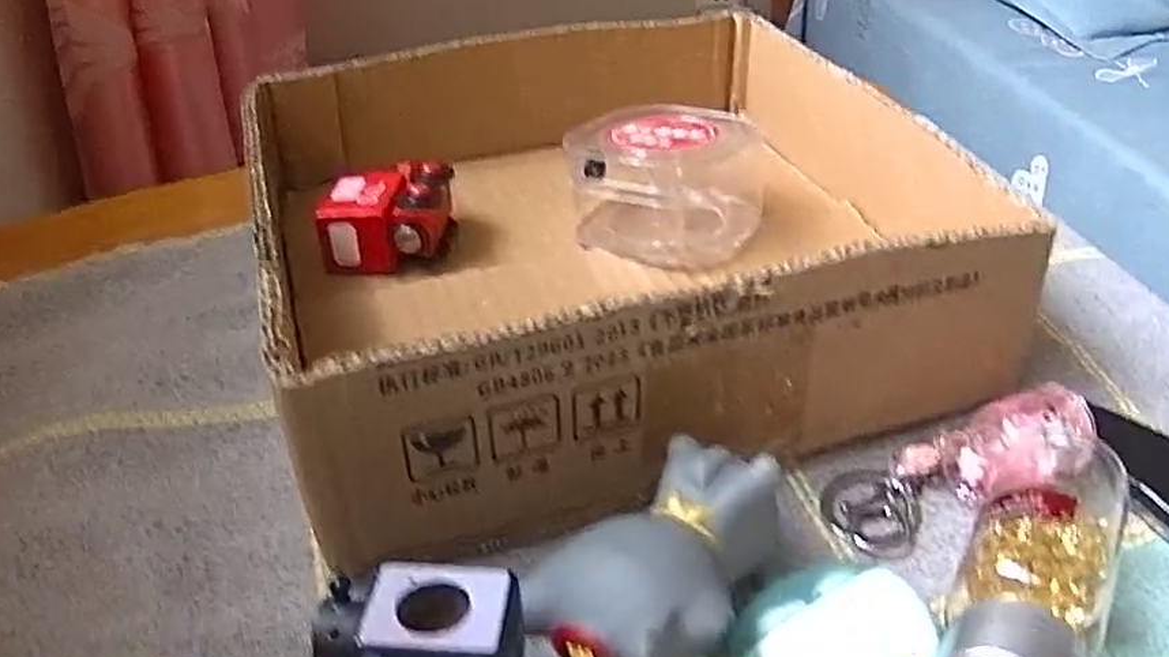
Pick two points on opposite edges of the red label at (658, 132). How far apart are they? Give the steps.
Real size ≈ 4.6 cm
Edge pixels: (608, 132), (720, 132)
Size in the image = 720 - 608 = 112 px
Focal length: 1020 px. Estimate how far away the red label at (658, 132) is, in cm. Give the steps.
Depth = focal length * real size / size in the image = 1020 * 4.6 / 112 = 41.9 cm
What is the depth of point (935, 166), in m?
0.361
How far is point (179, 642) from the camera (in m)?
0.281
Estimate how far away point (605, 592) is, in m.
0.248
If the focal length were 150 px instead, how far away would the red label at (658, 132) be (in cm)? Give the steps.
Depth = focal length * real size / size in the image = 150 * 4.6 / 112 = 6.2 cm
